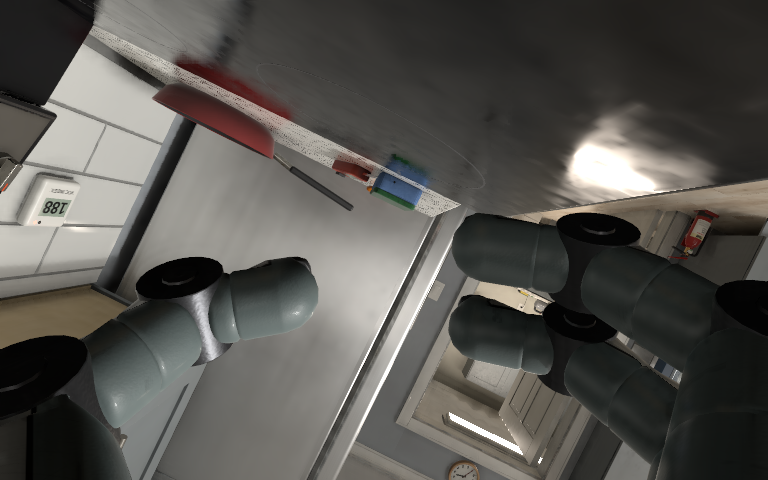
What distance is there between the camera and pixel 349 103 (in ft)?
1.125

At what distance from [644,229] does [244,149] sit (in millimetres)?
3104

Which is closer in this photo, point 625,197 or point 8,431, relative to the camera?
point 8,431

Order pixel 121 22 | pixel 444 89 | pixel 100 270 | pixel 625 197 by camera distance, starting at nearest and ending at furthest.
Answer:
pixel 444 89 → pixel 625 197 → pixel 121 22 → pixel 100 270

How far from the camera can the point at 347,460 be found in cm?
305.8

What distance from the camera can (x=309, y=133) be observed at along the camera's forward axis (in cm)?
64.1

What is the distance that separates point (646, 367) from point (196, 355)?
9.1cm

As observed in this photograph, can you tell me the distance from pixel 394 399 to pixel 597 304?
3.269 m

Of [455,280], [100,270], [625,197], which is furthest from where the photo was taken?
[455,280]

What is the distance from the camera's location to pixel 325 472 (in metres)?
1.119

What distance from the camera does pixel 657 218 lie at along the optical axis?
3256 mm

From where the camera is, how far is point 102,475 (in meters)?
0.062

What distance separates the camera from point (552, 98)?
17.6cm

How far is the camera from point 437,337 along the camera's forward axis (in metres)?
3.147

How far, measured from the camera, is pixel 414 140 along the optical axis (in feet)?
1.180

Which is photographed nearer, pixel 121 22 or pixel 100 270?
pixel 121 22

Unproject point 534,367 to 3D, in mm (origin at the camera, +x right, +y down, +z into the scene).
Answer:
(34, 29, 106)

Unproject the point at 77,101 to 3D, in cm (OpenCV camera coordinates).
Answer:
(-51.4, -23.2, 77.8)

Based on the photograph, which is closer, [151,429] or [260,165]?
[151,429]

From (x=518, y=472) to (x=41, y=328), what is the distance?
3.129m

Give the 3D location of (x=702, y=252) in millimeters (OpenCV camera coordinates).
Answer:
(2015, 79, 2935)

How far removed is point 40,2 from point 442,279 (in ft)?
9.193

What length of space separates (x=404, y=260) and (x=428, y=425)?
2403 mm
